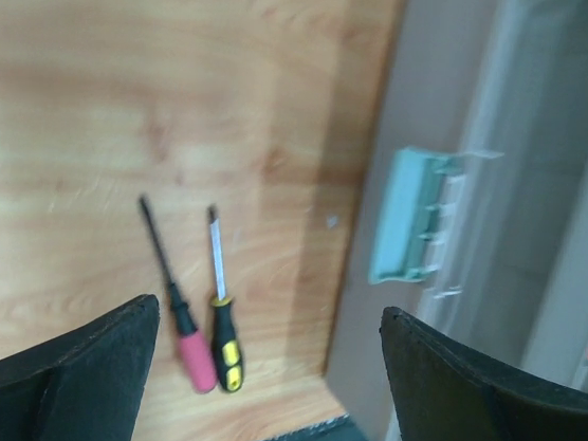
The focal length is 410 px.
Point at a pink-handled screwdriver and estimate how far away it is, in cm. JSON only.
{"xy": [196, 354], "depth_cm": 31.8}
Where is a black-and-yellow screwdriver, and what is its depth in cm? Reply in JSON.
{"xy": [226, 351], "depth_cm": 33.0}
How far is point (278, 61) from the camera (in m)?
0.300
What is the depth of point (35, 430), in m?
0.072
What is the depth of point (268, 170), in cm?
32.3
